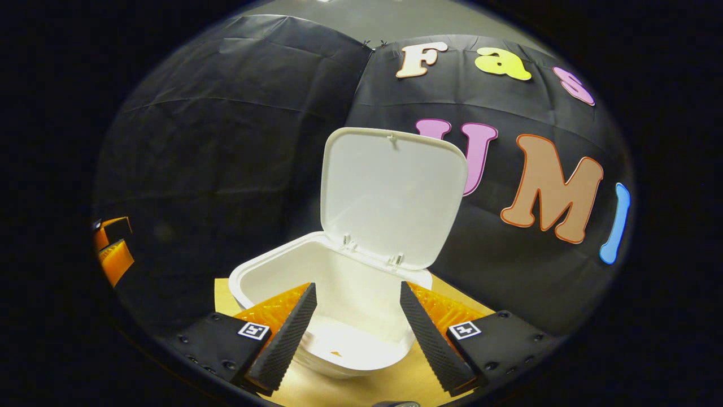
farther target (the spot at (281, 227), the spot at (507, 192)): spot at (281, 227)
estimated depth of the spot at (206, 237) (mm): 854
camera distance the spot at (465, 239) minus the spot at (370, 218) (mm): 282
the spot at (444, 236) camera distance (mm): 186
Euclidean distance the spot at (206, 237) to the spot at (281, 227) (mm): 512
the spot at (285, 104) camera range (mm): 693
the spot at (370, 218) to the spot at (285, 104) dist (mm): 878
distance between the spot at (465, 239) and the spot at (444, 236) (mm): 413
